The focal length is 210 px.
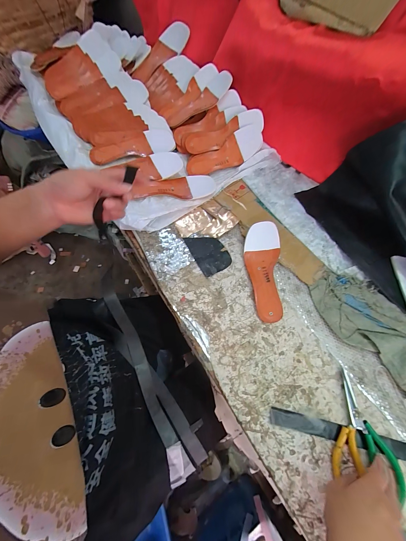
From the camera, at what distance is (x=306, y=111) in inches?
20.55

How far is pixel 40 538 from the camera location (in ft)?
0.528

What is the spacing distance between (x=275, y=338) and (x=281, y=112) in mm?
560

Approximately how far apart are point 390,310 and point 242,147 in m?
0.533

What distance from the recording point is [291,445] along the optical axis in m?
0.343

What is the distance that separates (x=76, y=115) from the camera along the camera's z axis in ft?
2.156

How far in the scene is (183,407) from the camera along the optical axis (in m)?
0.418

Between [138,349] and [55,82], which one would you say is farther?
[55,82]

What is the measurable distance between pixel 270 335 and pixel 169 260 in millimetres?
265

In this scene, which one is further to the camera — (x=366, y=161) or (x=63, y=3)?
(x=63, y=3)

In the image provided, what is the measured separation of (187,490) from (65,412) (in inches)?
38.22

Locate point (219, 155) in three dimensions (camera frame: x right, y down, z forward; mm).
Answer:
(47, -320, 589)

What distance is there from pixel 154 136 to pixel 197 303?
0.511 metres

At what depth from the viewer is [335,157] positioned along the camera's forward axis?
553mm

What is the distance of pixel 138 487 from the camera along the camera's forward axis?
0.347 m

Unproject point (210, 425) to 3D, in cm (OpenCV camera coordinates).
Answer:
(1.5, 30.3, 41.4)

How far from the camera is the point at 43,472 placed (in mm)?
181

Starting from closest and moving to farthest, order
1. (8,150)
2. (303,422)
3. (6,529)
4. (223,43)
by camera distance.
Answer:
1. (6,529)
2. (303,422)
3. (223,43)
4. (8,150)

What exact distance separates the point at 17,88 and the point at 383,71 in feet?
4.164

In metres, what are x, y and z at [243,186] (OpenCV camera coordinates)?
(0.110, -0.230, 0.580)

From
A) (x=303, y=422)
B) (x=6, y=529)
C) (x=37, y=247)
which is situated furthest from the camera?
(x=37, y=247)

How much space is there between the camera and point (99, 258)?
4.197ft

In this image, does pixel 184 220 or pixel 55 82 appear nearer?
pixel 184 220
